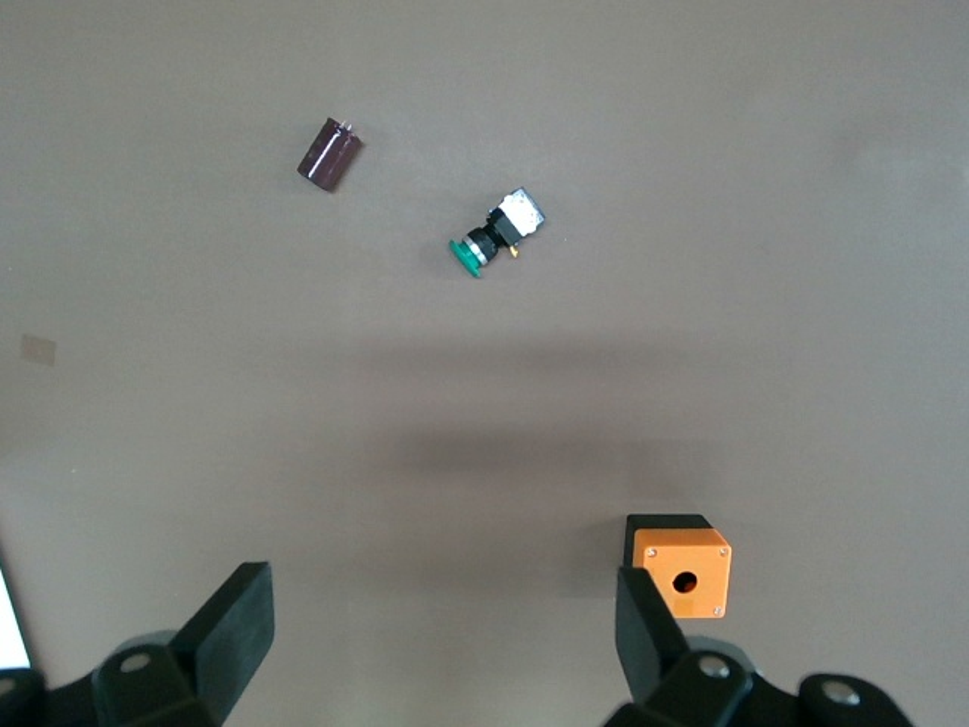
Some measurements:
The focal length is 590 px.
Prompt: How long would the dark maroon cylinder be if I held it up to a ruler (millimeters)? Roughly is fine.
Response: 54

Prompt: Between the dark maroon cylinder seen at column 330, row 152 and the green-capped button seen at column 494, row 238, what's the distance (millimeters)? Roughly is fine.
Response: 149

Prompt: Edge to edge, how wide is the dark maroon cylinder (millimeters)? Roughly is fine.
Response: 34

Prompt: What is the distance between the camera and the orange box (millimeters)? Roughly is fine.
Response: 513

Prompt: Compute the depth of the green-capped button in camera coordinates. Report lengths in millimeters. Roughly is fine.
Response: 492

